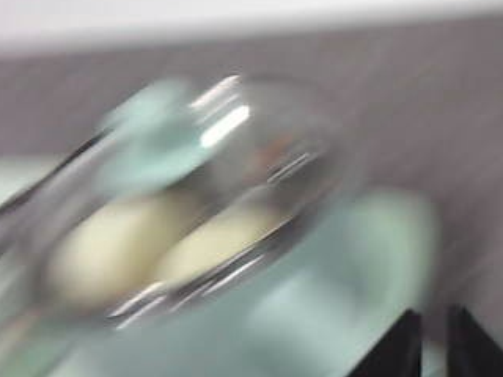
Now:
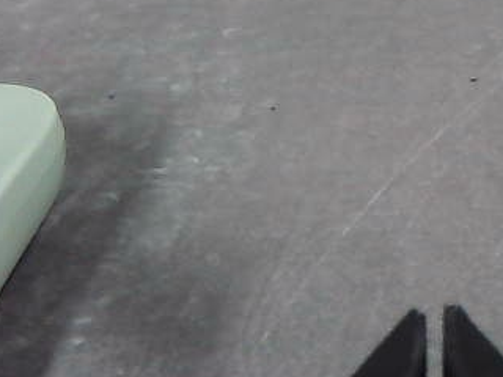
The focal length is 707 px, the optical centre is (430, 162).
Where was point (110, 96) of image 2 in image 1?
[449, 174]
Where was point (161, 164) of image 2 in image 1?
[500, 246]
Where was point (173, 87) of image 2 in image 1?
[497, 165]
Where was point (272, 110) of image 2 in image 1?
out of view
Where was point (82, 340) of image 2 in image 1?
out of view
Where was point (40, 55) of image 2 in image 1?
[388, 129]
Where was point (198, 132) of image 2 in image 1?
out of view
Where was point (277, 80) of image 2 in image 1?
out of view
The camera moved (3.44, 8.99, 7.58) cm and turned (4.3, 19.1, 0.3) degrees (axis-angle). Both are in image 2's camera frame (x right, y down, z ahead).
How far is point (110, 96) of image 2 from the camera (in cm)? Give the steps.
Match in image 1: (449, 174)
Lens distortion: small
With the camera's turn undone = (449, 174) rotated by (-4.3, -19.1, -0.3) degrees = (206, 230)
Disparity in y = 230 - 96 = 134 px
Pixels from centre = 230 - 162 = 68 px
Depth = (focal length * move down - pixels from centre * move ahead) / disparity = (707 * 8.99 - 68 * 7.58) / 134 = (6355.93 - 515.44) / 134 = 5840.49 / 134 = 43.6 cm
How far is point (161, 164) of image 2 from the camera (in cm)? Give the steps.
Match in image 1: (500, 246)
Lens distortion: small
With the camera's turn undone = (500, 246) rotated by (-4.3, -19.1, -0.3) degrees = (261, 304)
Disparity in y = 304 - 164 = 140 px
Pixels from centre = 304 - 162 = 142 px
Depth = (focal length * move down - pixels from centre * move ahead) / disparity = (707 * 8.99 - 142 * 7.58) / 140 = (6355.93 - 1076.36) / 140 = 5279.57 / 140 = 37.7 cm
